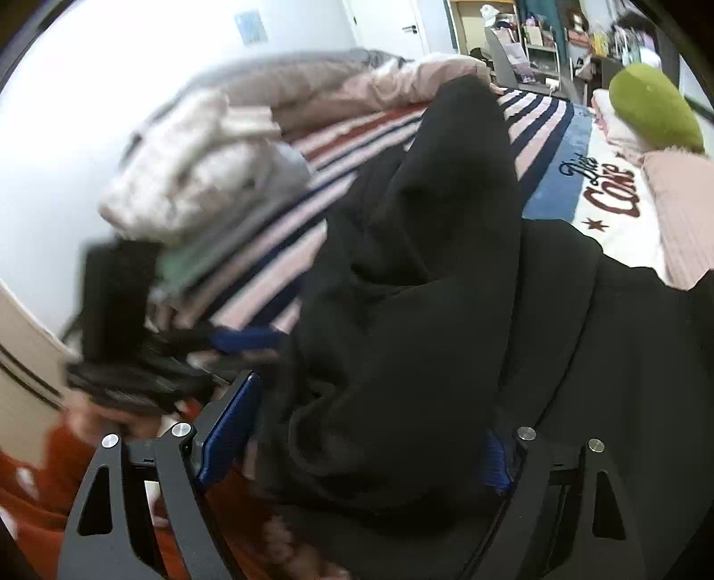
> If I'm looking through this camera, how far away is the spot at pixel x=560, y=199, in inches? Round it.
12 inches
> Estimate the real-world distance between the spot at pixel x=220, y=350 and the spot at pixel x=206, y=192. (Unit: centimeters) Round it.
18 centimeters
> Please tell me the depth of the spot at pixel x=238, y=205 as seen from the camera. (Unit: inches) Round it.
13 inches
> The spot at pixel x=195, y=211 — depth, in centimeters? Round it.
26 centimeters
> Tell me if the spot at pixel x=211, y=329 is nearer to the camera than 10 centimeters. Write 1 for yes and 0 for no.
0
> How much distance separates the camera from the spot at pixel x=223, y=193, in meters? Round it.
0.28 meters
